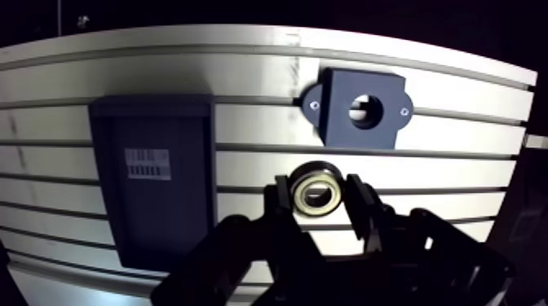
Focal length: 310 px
Is the bearing at column 318, row 183 nearer to the point the photo was taken from than the point at column 76, row 183?
=> Yes.
Need depth of the point at column 498, row 156 from the camera. Give it in centimeters.
=> ~33.6 centimetres.
which one closer to camera, the point at column 454, row 165 or the point at column 130, row 108?
=> The point at column 130, row 108.
What depth would a depth sensor at the camera report for the point at column 127, row 60? Give it in centimeters.
=> ~28.3 centimetres.
